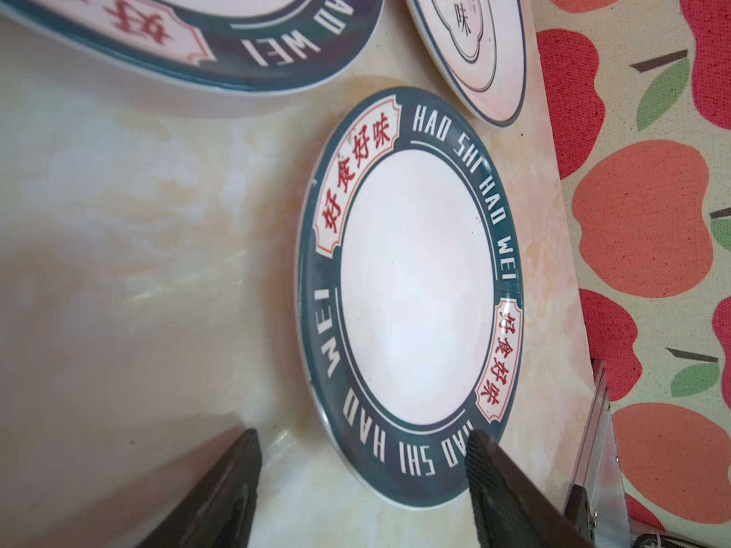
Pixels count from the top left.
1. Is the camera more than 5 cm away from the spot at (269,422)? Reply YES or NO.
YES
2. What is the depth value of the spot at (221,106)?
10 cm
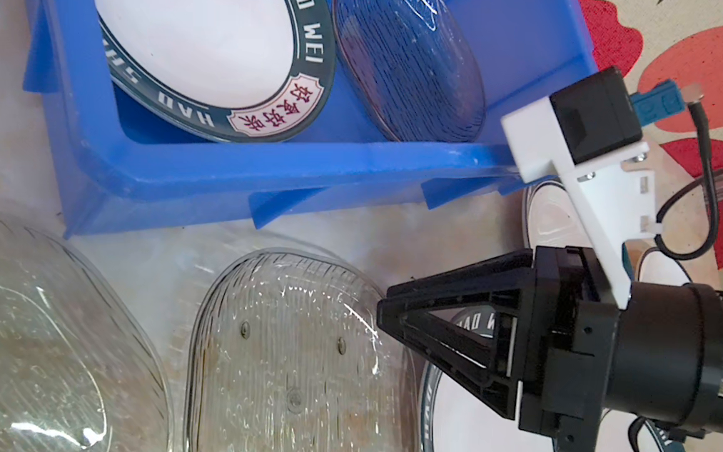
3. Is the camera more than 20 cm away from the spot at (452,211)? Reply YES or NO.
YES
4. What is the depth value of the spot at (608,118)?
23 cm
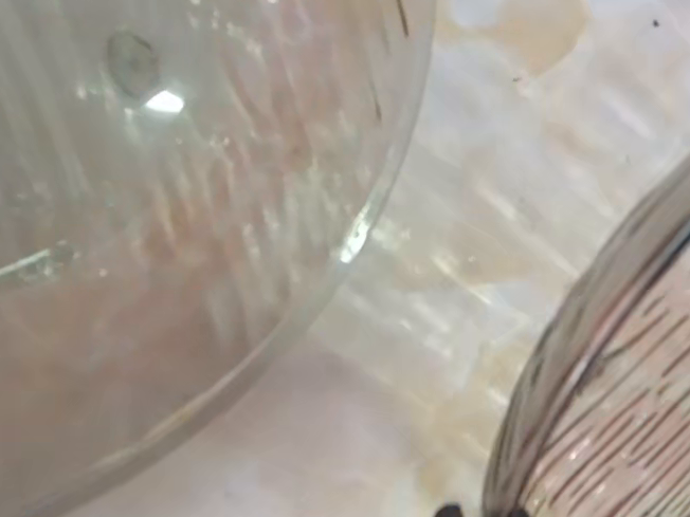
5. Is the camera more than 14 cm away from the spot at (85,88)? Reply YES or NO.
NO
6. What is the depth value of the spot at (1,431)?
11 cm
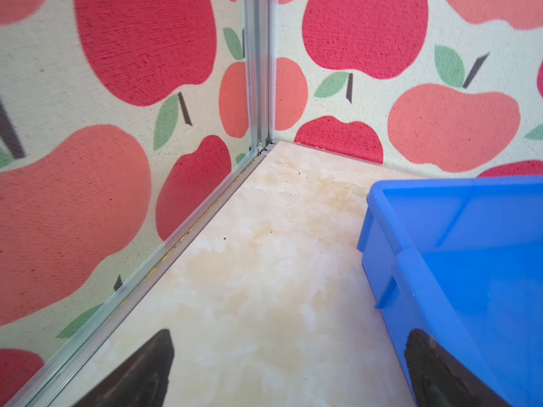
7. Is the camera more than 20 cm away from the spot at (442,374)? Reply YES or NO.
NO
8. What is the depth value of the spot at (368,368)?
20 cm
